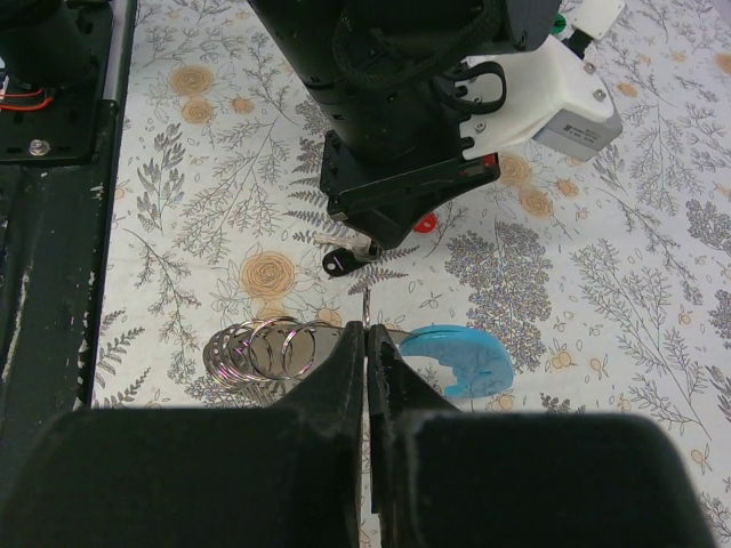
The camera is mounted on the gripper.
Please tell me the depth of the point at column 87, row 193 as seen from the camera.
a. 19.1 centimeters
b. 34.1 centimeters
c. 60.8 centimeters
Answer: b. 34.1 centimeters
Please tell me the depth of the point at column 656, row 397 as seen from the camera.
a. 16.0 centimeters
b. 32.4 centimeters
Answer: b. 32.4 centimeters
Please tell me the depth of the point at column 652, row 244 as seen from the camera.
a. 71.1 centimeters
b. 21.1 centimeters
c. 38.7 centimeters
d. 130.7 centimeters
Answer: c. 38.7 centimeters
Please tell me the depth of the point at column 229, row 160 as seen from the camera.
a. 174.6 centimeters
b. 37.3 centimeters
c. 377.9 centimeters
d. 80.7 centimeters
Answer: b. 37.3 centimeters
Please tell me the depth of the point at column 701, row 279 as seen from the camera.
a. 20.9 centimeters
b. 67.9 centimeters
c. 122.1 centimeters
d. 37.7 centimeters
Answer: d. 37.7 centimeters
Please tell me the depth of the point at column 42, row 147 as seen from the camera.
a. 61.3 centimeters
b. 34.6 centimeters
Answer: b. 34.6 centimeters
